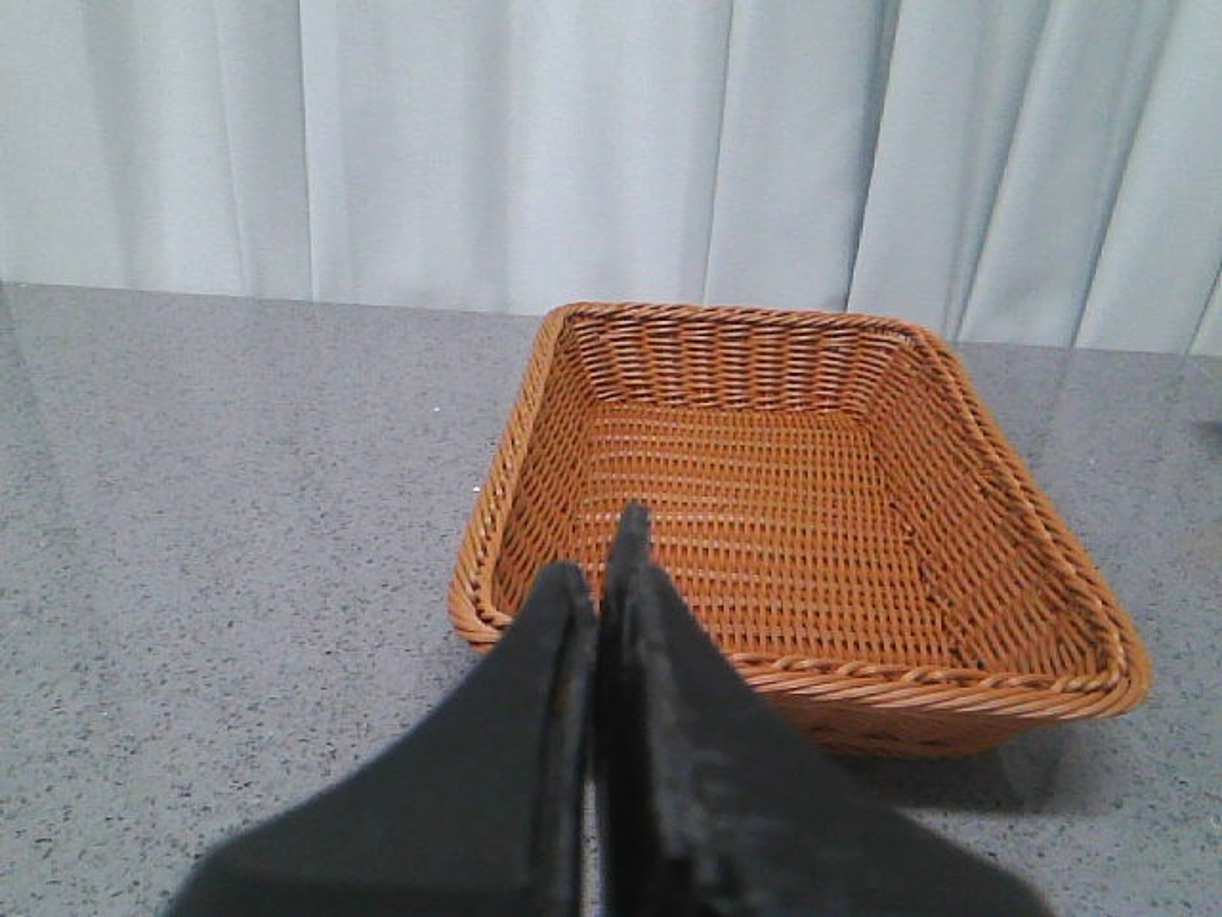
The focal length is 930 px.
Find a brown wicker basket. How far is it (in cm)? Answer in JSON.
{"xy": [854, 533], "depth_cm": 47.7}
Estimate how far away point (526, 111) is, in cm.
69.2
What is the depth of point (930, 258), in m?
0.73
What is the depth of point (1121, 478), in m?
0.57
